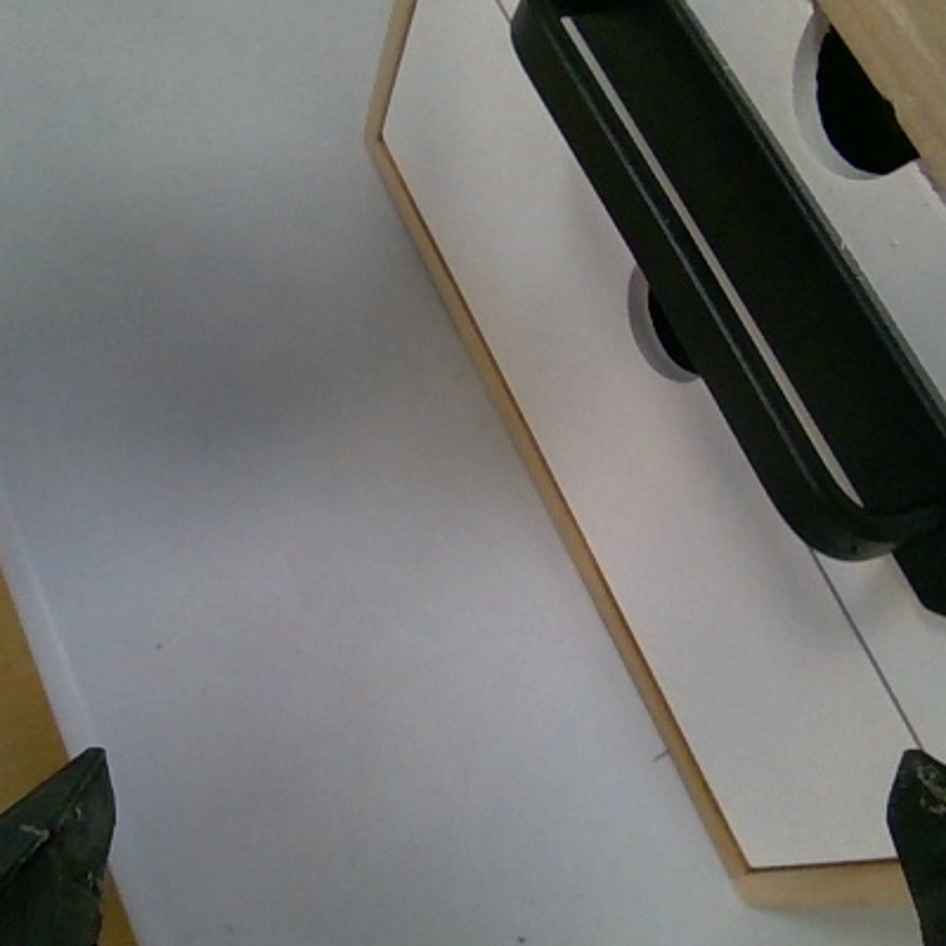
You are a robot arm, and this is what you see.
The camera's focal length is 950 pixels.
<question>How far is the handle located at [762, 296] in front of your fingers, counting only the gripper's forward direction in inches? Just the number.</question>
<answer>5.7</answer>
<question>What lateral and vertical jog brings the TCP onto the line toward the handle located at [762, 296] in inches? Just the number. Use signs: + is left and down.</question>
<answer>-2.9, -0.6</answer>
